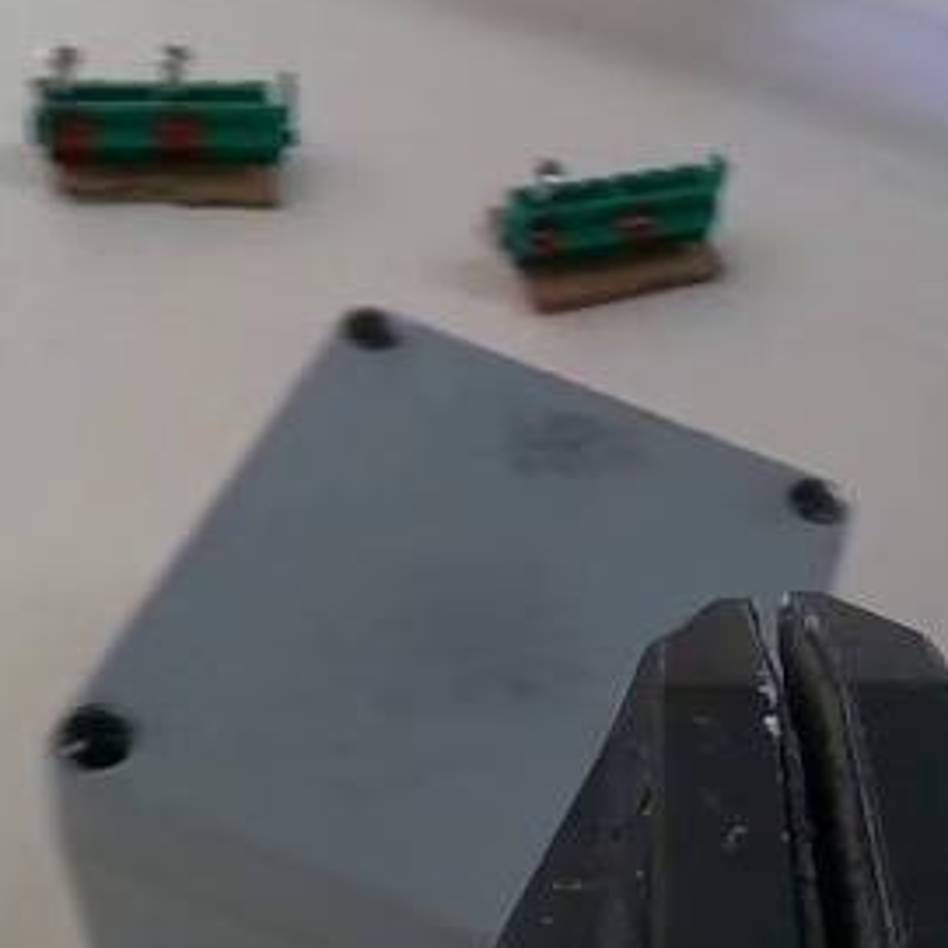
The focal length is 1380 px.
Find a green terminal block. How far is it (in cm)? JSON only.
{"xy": [617, 236], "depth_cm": 27.0}
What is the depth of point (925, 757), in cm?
7.1
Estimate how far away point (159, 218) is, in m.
0.258
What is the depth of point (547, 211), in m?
0.261
